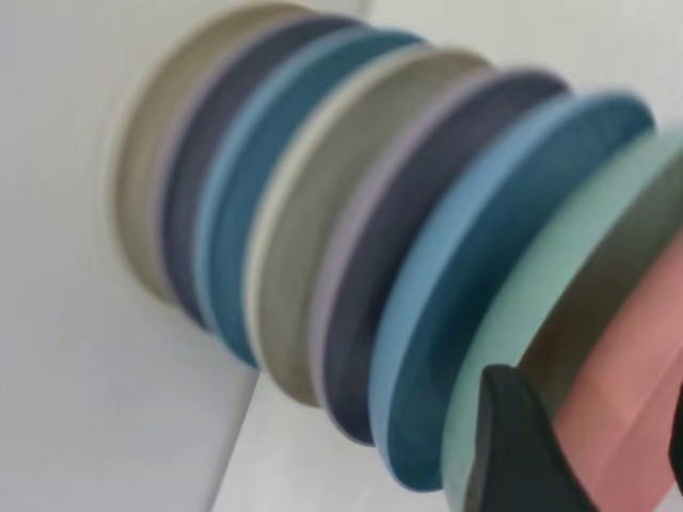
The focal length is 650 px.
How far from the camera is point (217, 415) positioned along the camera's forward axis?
444 millimetres

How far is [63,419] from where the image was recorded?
354 mm

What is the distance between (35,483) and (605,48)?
38.5 cm

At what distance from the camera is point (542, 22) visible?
0.373 meters

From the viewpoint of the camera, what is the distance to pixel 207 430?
1.448ft

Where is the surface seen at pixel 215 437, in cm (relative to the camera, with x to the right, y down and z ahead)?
(-9.1, 11.9, 44.9)

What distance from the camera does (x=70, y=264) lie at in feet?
1.069

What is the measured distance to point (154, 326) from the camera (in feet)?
1.238

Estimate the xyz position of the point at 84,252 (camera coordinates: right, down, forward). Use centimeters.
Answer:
(-13.2, -0.6, 32.9)

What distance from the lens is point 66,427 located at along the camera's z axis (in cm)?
35.7

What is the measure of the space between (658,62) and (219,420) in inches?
13.49

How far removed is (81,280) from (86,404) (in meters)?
0.076

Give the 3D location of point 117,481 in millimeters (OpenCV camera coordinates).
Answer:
(-139, 132, 398)

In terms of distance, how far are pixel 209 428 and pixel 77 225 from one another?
7.15 inches

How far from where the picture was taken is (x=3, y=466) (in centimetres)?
33.7

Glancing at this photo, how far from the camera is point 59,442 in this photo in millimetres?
357
